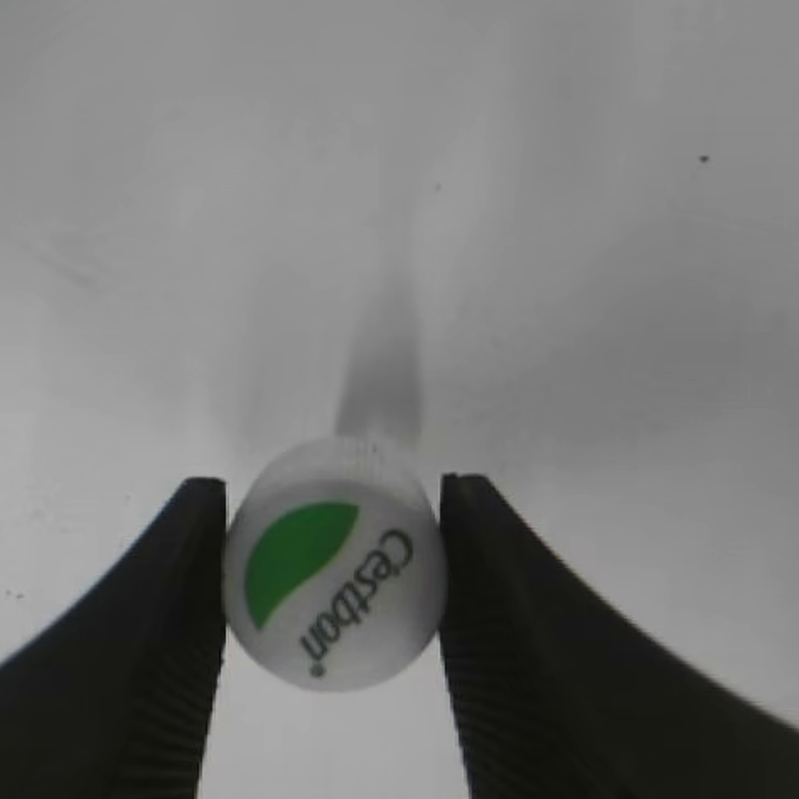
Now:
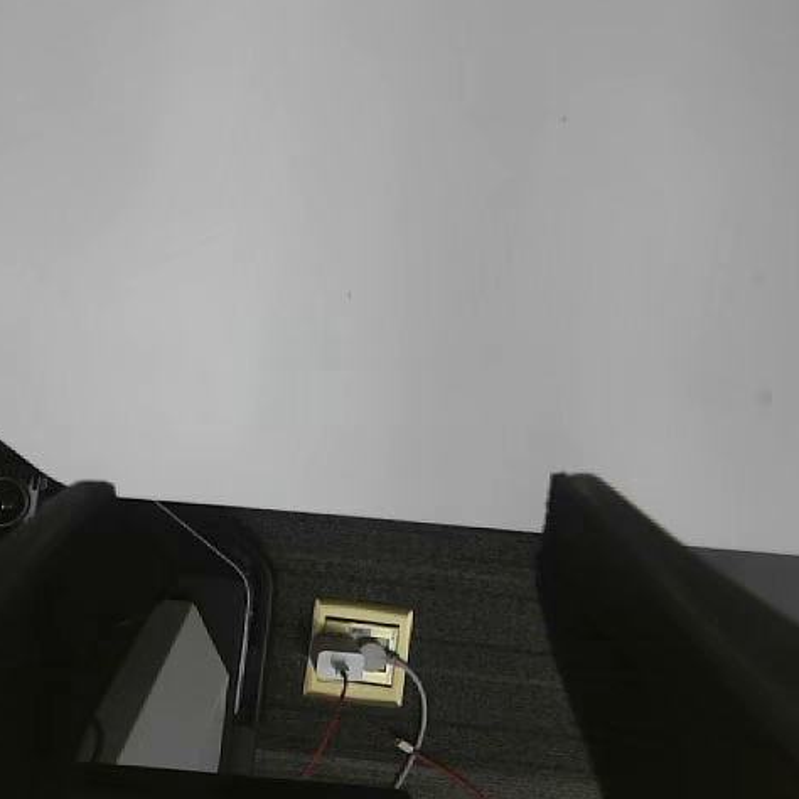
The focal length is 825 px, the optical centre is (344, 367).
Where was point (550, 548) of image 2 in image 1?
on the gripper
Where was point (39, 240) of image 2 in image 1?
out of view
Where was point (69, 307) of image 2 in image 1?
out of view
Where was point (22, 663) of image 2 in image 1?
on the gripper
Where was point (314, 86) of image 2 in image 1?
out of view
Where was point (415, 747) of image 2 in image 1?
out of view
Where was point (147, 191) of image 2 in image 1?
out of view
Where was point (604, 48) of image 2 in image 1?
out of view
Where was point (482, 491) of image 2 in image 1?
out of view
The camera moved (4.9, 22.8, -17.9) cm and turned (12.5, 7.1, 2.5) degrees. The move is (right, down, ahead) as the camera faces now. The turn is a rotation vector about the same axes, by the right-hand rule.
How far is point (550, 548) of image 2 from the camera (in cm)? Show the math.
Same point in image 1: it moves with the camera, so can't triangulate
Depth by eye ≈ 11.8 cm
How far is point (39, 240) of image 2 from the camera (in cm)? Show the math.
Same point in image 1: out of view, so can't triangulate
Depth by eye ≈ 30.6 cm
